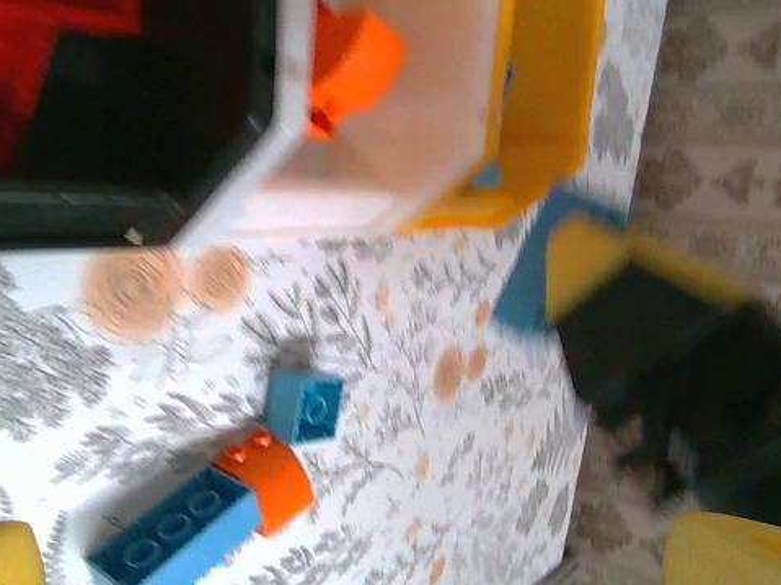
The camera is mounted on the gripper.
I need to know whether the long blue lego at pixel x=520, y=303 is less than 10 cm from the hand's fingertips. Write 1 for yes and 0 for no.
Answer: 0
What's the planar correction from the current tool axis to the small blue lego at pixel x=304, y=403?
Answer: 2.0 cm left, 9.9 cm down
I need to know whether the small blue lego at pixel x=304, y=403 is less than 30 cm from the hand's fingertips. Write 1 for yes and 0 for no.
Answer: 1
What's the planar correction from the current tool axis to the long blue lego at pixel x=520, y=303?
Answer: 7.3 cm right, 4.0 cm down
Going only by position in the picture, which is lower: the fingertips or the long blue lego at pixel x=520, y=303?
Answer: the fingertips
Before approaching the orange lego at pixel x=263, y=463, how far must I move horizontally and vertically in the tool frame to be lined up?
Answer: 3.7 cm left, 11.5 cm down
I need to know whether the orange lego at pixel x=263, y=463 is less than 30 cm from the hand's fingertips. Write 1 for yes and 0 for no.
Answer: 1
